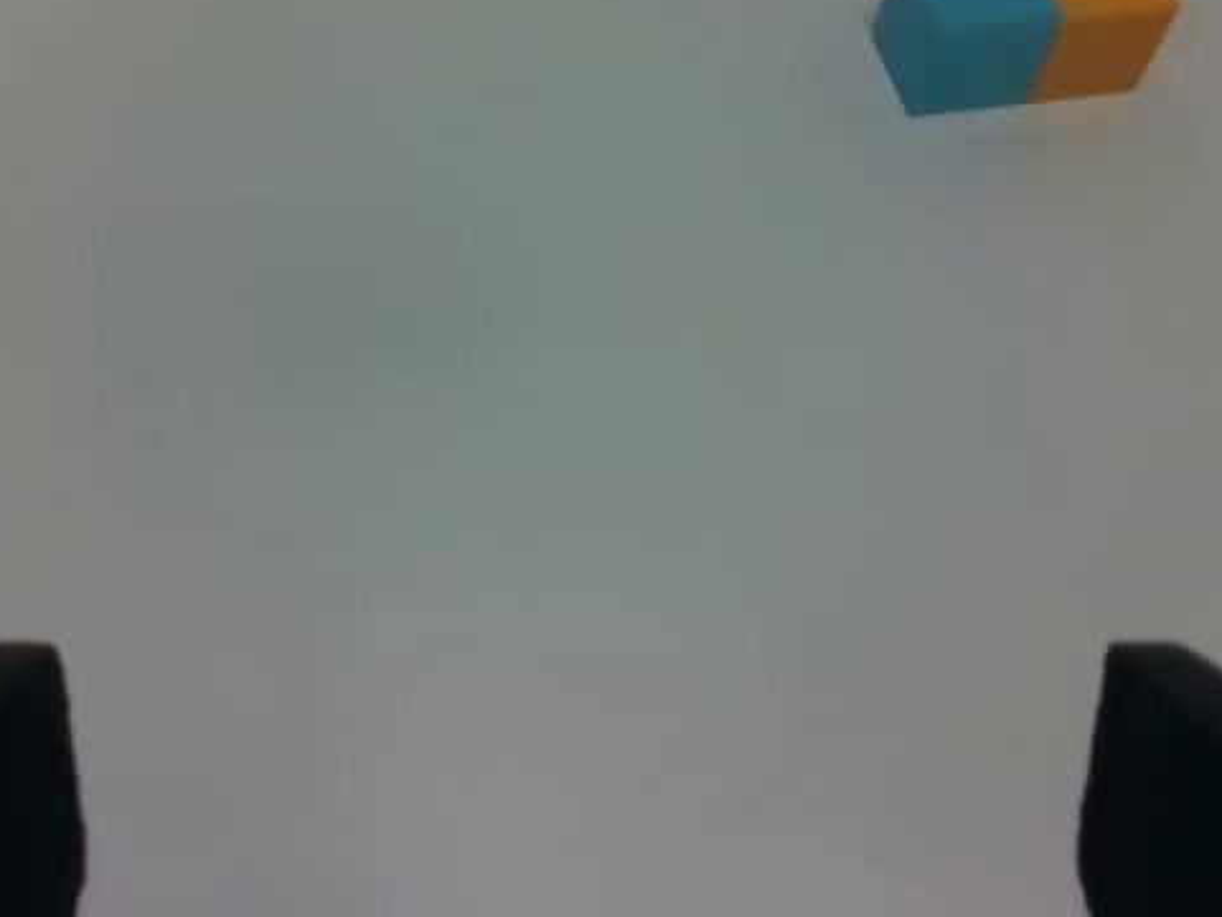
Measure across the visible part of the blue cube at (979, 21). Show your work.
Physical span ≈ 5.9 cm
Edges: (874, 33), (1061, 12)
Span in pixels = √((1061 − 874)² + (33 − 12)²) = 188 px
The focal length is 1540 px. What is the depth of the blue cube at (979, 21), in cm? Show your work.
Distance from the camera = focal length × physical span ÷ span in pixels = 1540 × 5.9 ÷ 188 = 48.3 cm
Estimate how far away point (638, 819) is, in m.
0.327
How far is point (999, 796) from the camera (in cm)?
33.8
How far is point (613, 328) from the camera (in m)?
0.408
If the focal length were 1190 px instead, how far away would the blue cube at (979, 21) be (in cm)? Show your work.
Distance from the camera = focal length × physical span ÷ span in pixels = 1190 × 5.9 ÷ 188 = 37.3 cm
